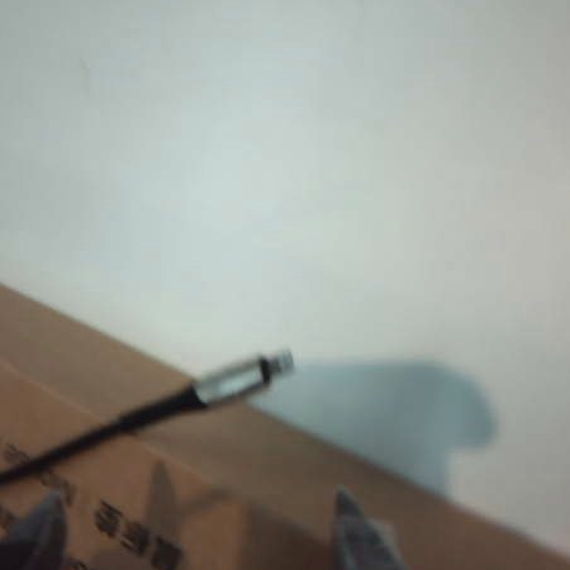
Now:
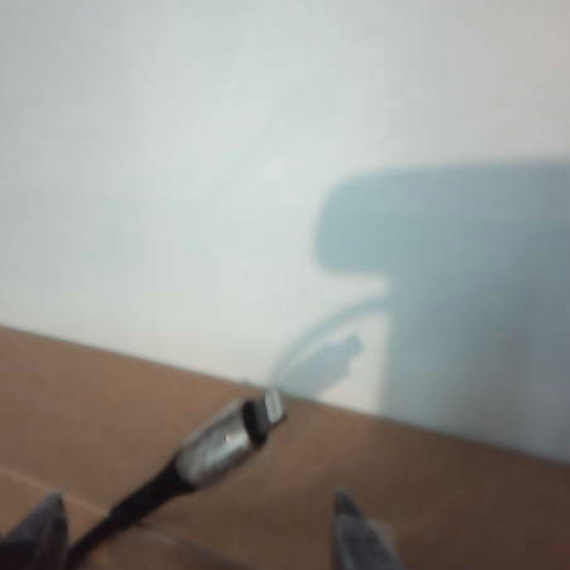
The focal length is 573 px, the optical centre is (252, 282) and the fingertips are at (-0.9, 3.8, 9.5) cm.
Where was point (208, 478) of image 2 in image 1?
[220, 400]
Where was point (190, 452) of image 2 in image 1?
[206, 382]
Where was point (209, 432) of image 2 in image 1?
[226, 370]
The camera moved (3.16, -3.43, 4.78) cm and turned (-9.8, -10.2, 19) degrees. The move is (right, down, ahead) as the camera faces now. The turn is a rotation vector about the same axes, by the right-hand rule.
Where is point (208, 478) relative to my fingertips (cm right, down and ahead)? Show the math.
In image 1: (220, 400)
Lens distortion: small
With the camera's turn undone = (220, 400) rotated by (9.8, 10.2, -19) degrees = (344, 290)
Parallax in y = 290 − 478 = -188 px
Pixels from centre = 290 − 282 = 8 px
Depth = (focal length × move down − pixels from centre × move ahead) ÷ parallax = (573 × (-3.43) − 8 × 4.78) ÷ (-188) = (-1965.39 − 38.24) ÷ (-188) = -2003.63 ÷ (-188) = 10.7 cm
Right of the camera = (x − centre x) × depth ÷ focal length = (208 − 252) × 10.7 ÷ 573 = -0.8 cm
Down from the camera = (y − centre y) × depth ÷ focal length = (478 − 282) × 10.7 ÷ 573 = 3.7 cm
Offset = (right, down, depth) − fingertips = (-0.8, 3.7, 10.7) − (-0.9, 3.8, 9.5) = (0.1, -0.1, 1.2) cm
Would closing now pinch that exact spot? maybe
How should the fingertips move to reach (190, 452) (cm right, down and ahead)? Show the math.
In image 1: (206, 382)
Lens distortion: small
With the camera's turn undone = (206, 382) rotated by (9.8, 10.2, -19) degrees = (325, 277)
Parallax in y = 277 − 452 = -175 px
Pixels from centre = 277 − 282 = -5 px
Depth = (focal length × move down − pixels from centre × move ahead) ÷ parallax = (573 × (-3.43) − (-5) × 4.78) ÷ (-175) = (-1965.39 − (-23.9)) ÷ (-175) = -1941.49 ÷ (-175) = 11.1 cm
Right of the camera = (x − centre x) × depth ÷ focal length = (190 − 252) × 11.1 ÷ 573 = -1.2 cm
Down from the camera = (y − centre y) × depth ÷ focal length = (452 − 282) × 11.1 ÷ 573 = 3.3 cm
Offset = (right, down, depth) − fingertips = (-1.2, 3.3, 11.1) − (-0.9, 3.8, 9.5) = (-0.3, -0.5, 1.6) cm
Would closing now pinch that exact spot? no
